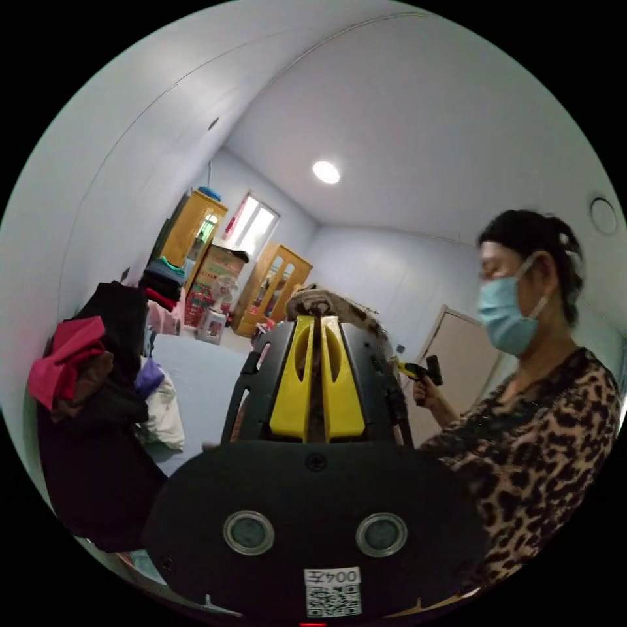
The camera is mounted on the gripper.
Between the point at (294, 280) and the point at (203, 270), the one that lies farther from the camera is the point at (294, 280).
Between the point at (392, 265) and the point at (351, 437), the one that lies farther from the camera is the point at (392, 265).
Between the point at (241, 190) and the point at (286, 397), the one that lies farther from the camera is the point at (241, 190).
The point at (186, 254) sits 251 centimetres from the camera.
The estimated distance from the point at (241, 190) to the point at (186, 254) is 174 centimetres.
